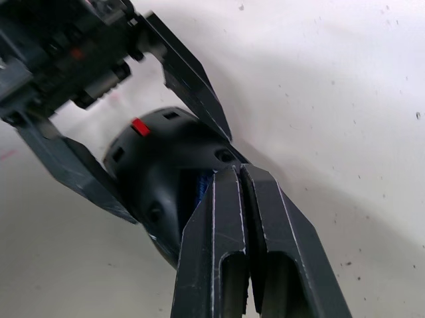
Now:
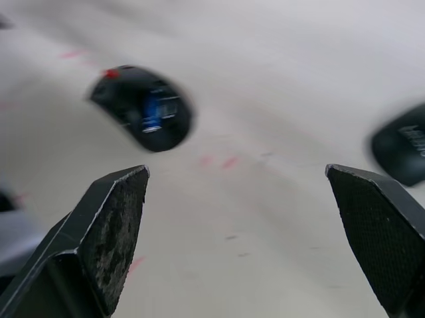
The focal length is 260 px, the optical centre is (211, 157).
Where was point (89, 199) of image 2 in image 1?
on the gripper
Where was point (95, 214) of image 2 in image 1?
on the gripper
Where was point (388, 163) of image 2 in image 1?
out of view
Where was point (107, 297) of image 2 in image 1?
on the gripper
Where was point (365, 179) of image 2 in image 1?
on the gripper
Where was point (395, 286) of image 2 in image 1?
on the gripper
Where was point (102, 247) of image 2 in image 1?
on the gripper
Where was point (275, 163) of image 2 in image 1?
out of view
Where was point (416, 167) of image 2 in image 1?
out of view
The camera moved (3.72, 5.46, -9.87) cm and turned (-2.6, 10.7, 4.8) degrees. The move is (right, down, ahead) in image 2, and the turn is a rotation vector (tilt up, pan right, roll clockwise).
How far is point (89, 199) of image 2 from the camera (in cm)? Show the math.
In image 1: it moves with the camera, so can't triangulate
Depth by eye ≈ 6.6 cm
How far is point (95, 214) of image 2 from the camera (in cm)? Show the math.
In image 1: it moves with the camera, so can't triangulate
Depth by eye ≈ 6.1 cm
